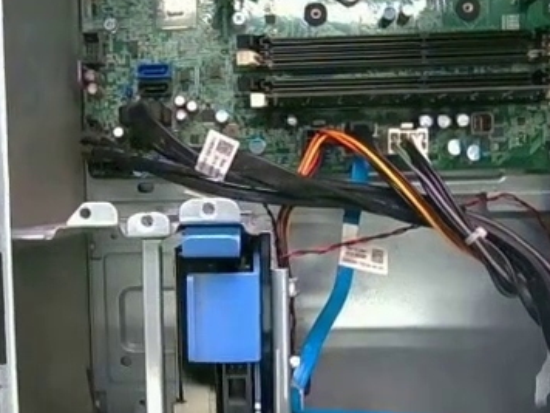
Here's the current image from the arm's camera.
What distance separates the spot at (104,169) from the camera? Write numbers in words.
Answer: twelve inches
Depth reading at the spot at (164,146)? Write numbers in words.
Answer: ten inches
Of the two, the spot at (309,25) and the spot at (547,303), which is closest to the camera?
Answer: the spot at (547,303)
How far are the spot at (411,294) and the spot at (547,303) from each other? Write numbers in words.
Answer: four inches
